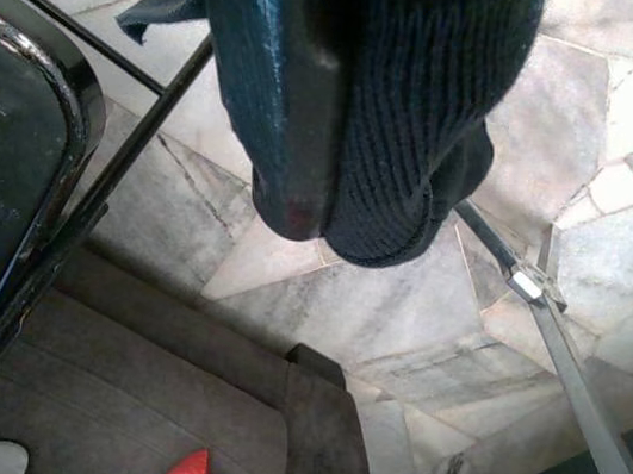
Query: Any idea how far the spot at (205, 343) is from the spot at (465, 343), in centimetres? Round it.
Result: My estimate is 51 centimetres.
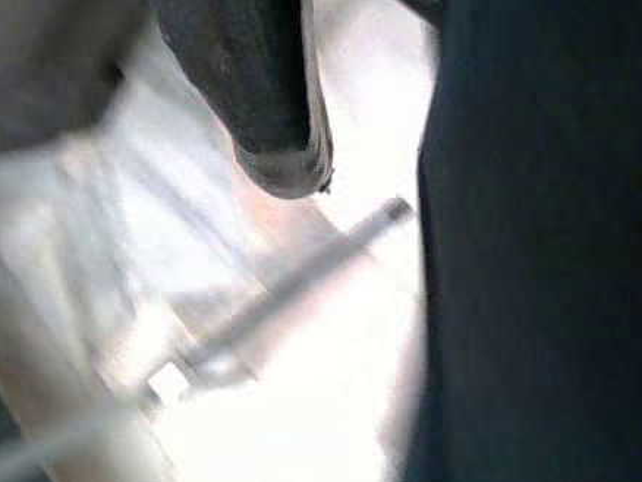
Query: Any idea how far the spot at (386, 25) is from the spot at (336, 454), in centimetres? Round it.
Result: My estimate is 61 centimetres.
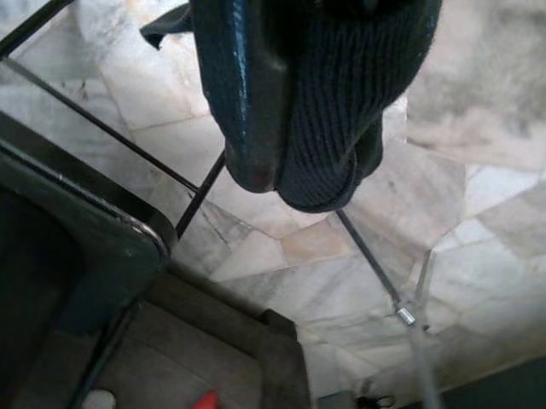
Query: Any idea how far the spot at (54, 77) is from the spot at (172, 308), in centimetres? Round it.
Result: My estimate is 56 centimetres.
